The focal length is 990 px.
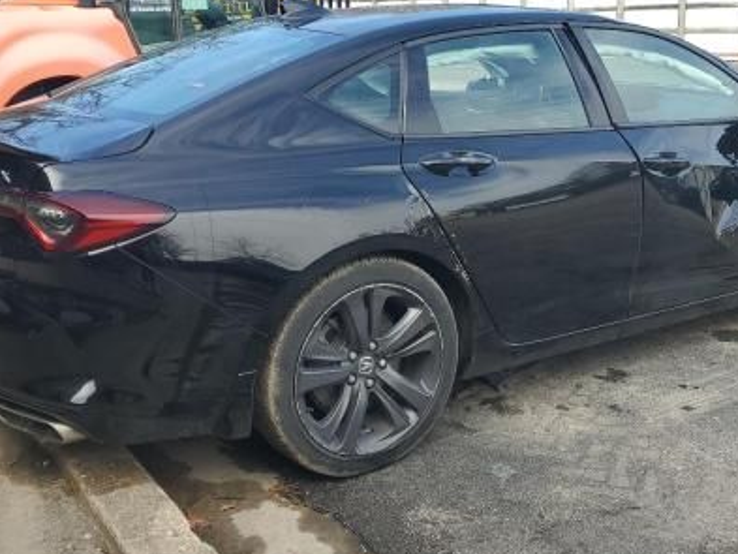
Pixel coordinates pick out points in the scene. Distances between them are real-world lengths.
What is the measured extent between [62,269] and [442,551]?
136cm

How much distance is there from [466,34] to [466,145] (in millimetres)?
495

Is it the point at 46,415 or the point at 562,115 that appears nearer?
the point at 46,415

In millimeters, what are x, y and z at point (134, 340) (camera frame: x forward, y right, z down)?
(2900, -672, 181)

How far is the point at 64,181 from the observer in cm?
288

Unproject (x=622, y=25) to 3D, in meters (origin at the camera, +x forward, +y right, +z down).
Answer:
(4.10, 1.07, -1.06)

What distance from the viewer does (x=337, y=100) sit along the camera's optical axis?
131 inches

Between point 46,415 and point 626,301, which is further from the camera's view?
point 626,301

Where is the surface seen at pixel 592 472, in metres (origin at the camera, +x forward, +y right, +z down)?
(3.37, 0.76, 0.66)

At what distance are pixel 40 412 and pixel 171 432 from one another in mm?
392

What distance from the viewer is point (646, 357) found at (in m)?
4.38

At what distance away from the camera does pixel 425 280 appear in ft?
11.0

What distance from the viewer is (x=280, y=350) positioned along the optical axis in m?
3.09

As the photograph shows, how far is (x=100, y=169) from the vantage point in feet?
9.56

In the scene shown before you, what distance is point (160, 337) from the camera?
9.56ft

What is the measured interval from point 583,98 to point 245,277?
165 centimetres

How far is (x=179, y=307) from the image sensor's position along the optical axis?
9.51 feet

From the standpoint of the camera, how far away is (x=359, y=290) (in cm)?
319

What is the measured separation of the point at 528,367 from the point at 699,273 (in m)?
0.83

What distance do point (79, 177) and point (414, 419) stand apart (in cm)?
137

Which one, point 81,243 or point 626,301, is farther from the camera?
point 626,301
